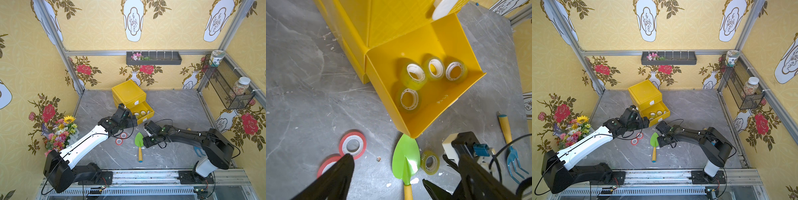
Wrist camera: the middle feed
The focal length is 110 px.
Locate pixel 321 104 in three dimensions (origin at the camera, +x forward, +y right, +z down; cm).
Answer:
(23.7, -15.7, 0.8)

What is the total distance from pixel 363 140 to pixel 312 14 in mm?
283

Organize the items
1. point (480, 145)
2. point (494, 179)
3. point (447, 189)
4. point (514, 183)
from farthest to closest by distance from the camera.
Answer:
point (514, 183) → point (447, 189) → point (480, 145) → point (494, 179)

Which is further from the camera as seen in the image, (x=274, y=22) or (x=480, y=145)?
(x=274, y=22)

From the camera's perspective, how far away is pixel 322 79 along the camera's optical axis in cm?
24.3

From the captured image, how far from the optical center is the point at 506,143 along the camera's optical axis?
1.298 ft

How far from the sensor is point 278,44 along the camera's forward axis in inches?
8.93

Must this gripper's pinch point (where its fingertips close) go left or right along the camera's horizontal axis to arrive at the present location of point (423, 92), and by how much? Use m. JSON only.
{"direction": "right", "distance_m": 0.046}

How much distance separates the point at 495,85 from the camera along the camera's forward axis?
0.425 meters

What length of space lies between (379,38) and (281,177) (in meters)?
0.275

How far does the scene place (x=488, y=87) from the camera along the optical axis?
411 mm

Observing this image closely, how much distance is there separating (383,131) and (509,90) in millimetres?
553

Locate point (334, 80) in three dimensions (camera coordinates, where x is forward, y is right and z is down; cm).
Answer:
(25.0, -13.9, -3.9)

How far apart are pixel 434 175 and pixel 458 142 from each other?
175mm

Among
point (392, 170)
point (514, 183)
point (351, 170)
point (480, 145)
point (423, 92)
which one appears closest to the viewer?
point (351, 170)

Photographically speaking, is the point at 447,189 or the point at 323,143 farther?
the point at 447,189

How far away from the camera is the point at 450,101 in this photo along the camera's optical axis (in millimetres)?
173

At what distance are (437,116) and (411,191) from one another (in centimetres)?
20.3

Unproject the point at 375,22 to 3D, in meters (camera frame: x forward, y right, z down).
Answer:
(0.090, -0.019, -0.059)

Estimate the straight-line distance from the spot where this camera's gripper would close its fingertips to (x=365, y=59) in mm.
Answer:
115

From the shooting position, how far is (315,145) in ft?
0.743

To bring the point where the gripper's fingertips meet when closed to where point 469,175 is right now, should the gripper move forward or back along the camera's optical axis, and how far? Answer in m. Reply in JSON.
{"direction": "back", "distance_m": 0.018}

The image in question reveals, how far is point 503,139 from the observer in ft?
1.318

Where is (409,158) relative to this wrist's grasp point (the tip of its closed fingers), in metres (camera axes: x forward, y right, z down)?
(0.180, 0.022, 0.086)

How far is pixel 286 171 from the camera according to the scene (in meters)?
0.210

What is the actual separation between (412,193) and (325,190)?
246 mm
